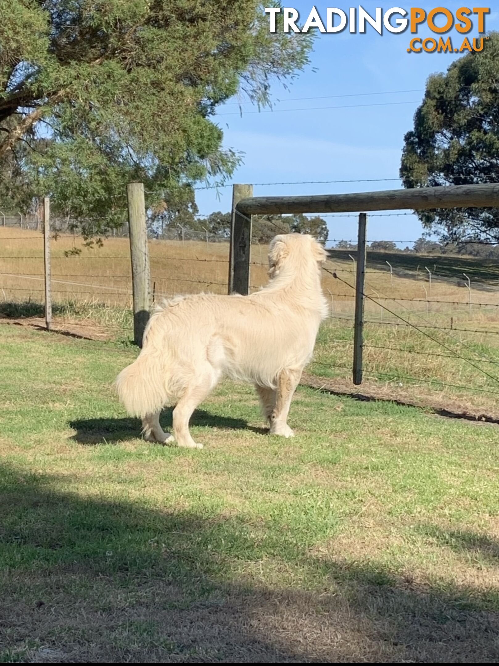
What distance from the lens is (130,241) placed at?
1198cm

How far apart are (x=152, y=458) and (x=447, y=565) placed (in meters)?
2.64

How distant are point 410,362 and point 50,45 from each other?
391 inches

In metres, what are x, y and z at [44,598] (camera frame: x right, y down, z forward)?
(-0.91, 1.18, 3.20)

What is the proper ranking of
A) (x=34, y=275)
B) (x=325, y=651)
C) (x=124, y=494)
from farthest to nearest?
(x=34, y=275) → (x=124, y=494) → (x=325, y=651)

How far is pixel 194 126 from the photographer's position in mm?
15211

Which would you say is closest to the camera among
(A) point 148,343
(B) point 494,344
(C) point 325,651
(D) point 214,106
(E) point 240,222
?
(C) point 325,651

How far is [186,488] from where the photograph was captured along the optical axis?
15.7 feet

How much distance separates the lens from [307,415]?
25.0 feet

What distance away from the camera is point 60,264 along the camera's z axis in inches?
982

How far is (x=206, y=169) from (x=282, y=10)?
3.96 metres

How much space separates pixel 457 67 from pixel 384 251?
28279 mm

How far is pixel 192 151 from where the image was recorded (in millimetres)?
15906

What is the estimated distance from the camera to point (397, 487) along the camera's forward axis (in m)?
4.93

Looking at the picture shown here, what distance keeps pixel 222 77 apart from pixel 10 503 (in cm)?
1311

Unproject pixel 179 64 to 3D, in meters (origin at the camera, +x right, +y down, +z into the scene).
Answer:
(-1.44, -5.49, 14.73)

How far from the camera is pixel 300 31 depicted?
1639 cm

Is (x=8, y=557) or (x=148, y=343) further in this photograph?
(x=148, y=343)

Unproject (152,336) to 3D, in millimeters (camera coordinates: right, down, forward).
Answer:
(-809, 32, 5996)

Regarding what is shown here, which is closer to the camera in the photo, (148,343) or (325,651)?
(325,651)

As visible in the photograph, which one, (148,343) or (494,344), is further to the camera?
(494,344)

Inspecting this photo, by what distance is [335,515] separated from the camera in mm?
4316

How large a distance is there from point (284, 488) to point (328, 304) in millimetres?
2787
